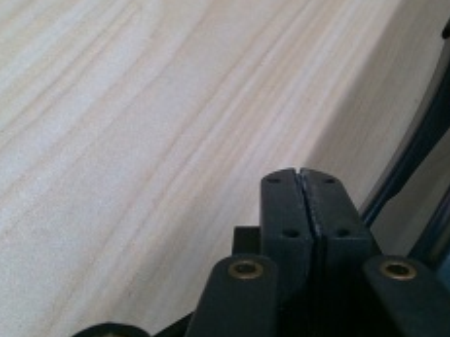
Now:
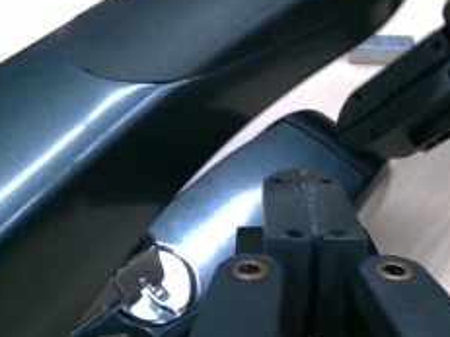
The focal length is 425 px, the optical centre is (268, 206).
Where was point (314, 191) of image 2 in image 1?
on the gripper
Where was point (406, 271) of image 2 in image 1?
on the gripper
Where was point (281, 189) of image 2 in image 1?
on the gripper
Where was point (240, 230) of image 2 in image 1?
on the gripper
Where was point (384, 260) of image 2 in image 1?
on the gripper
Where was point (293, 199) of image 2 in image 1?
on the gripper
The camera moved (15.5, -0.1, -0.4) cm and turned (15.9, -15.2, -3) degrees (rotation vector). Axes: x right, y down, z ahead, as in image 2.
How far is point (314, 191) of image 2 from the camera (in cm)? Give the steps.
Same point in image 1: it moves with the camera, so can't triangulate
Estimated depth ≈ 10.0 cm
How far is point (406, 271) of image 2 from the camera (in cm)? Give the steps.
Same point in image 1: it moves with the camera, so can't triangulate
Estimated depth ≈ 7.4 cm
